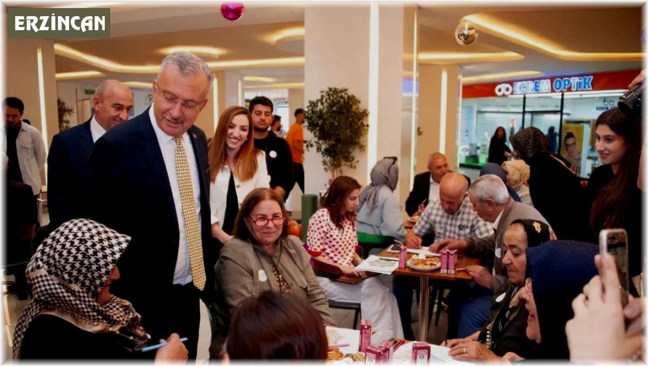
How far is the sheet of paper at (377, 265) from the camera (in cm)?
345.3
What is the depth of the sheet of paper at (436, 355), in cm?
201.6
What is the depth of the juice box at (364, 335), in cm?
205.7
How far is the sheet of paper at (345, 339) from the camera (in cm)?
218.4
